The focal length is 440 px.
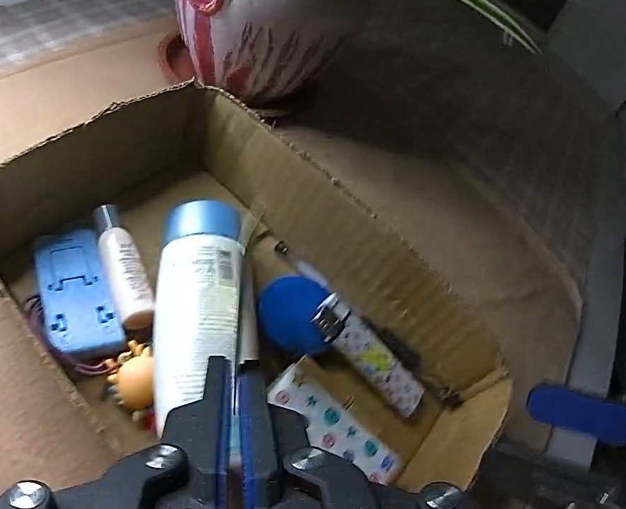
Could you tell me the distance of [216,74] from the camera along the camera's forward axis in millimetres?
324

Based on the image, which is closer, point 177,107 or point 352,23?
point 177,107

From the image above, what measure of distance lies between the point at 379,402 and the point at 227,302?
110 mm

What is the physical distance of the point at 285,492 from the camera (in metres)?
0.074

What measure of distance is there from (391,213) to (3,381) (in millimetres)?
297

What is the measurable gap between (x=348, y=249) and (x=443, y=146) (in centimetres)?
25.1

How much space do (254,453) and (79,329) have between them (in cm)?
14.8

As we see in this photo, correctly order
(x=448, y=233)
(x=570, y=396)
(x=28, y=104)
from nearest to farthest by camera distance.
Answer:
(x=570, y=396)
(x=28, y=104)
(x=448, y=233)

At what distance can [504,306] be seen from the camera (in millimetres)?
347

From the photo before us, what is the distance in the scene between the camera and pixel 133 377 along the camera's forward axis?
185 mm

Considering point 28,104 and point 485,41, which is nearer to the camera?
point 28,104

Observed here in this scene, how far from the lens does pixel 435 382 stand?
10.14 inches

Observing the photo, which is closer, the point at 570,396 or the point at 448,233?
the point at 570,396

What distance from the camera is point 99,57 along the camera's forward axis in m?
0.336

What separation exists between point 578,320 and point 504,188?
0.165 m

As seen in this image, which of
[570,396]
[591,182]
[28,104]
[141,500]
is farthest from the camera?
[591,182]

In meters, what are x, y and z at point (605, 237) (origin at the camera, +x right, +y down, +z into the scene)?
(0.425, -0.024, 0.530)

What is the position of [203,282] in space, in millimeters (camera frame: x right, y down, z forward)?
(-52, 13, 203)

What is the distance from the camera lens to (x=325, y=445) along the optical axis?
0.187m

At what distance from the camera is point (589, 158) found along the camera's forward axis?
2.238 ft

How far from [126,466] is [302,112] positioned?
0.356 metres

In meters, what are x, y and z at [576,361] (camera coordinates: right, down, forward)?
(0.256, 0.099, 0.357)

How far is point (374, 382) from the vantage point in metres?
0.236
